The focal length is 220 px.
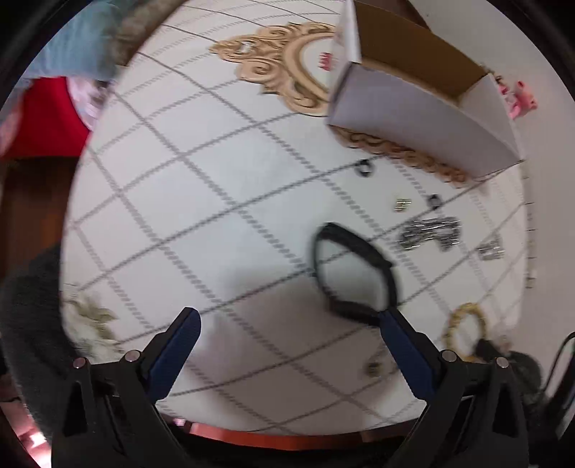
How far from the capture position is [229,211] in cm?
14.8

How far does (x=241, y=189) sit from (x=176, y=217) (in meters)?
0.052

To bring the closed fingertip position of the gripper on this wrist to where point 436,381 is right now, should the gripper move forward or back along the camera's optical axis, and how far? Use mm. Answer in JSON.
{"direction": "back", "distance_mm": 76}

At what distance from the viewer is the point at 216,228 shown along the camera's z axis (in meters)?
0.147

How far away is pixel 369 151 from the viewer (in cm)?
16.0

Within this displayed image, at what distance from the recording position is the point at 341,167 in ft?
0.516

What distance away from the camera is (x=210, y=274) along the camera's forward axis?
0.145 m

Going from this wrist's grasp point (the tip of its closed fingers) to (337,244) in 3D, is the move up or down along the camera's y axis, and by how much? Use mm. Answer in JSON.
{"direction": "up", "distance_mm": 35}

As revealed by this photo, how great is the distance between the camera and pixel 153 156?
5.68 inches

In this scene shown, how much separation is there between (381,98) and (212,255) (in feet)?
0.509

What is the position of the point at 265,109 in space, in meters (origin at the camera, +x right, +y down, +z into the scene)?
(-0.020, -0.110, 0.155)

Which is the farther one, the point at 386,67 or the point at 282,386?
the point at 386,67

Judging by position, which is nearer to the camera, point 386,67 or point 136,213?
point 136,213

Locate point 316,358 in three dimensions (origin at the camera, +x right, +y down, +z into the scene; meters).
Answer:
(0.020, 0.085, 0.149)

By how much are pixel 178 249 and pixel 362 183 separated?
145mm

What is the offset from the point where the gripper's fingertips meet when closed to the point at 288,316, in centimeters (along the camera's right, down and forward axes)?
(-0.1, 1.5, 1.8)

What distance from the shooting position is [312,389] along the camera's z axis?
14.7cm

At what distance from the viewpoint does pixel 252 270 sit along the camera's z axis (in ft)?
0.485

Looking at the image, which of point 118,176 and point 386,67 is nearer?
point 118,176

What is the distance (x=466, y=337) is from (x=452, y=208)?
0.137 metres

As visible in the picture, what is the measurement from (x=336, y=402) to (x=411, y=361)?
0.370 ft

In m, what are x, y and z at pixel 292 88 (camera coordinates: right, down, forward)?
(0.003, -0.136, 0.158)

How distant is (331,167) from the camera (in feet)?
0.514

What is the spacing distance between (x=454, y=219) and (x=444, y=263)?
1.75 inches

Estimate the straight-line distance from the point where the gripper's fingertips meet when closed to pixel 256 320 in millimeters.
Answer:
33
